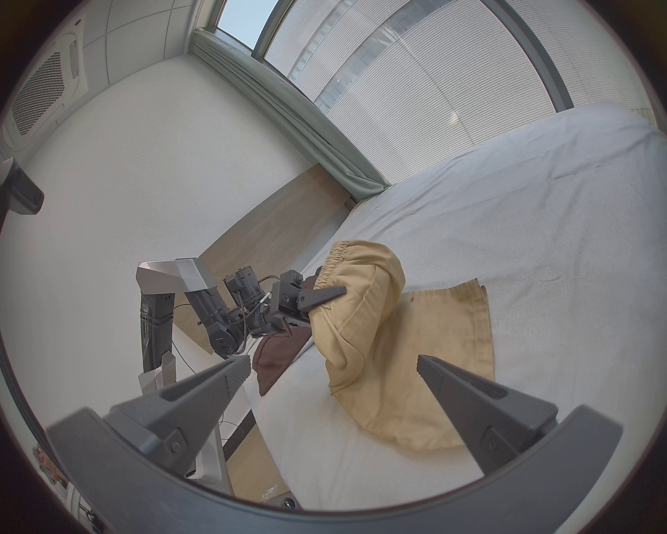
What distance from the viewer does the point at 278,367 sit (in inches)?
18.97

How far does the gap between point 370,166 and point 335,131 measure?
35.4 cm

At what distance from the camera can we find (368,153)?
4.077ft

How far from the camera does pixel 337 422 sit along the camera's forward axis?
25.1 centimetres

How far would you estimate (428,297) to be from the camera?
1.043ft

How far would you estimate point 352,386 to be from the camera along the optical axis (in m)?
0.262

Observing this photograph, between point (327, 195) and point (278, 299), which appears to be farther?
point (327, 195)

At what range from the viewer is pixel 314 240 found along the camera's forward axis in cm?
124.4

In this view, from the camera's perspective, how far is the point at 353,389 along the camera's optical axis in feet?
0.843

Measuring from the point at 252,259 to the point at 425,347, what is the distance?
97.1 centimetres

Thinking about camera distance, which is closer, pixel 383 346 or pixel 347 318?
pixel 347 318

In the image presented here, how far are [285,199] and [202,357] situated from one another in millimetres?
1103

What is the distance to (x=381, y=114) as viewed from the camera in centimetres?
98.6

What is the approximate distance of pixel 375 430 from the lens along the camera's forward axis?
204 millimetres

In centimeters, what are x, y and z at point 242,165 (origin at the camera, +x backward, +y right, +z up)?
(-106.7, -62.4, 70.4)

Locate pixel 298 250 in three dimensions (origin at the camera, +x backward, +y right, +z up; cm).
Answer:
(-115.6, -22.4, 10.9)

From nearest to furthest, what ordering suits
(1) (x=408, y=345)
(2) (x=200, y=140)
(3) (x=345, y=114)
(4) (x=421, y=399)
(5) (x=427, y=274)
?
(4) (x=421, y=399), (1) (x=408, y=345), (5) (x=427, y=274), (2) (x=200, y=140), (3) (x=345, y=114)

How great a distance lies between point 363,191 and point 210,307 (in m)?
1.273

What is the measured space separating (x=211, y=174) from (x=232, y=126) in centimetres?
47.5

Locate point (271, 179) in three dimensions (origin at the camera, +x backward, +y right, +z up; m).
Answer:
(-1.173, -0.438, 0.631)

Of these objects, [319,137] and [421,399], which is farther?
[319,137]

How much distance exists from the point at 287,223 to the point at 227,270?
0.484 meters

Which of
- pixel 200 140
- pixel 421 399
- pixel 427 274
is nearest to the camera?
pixel 421 399
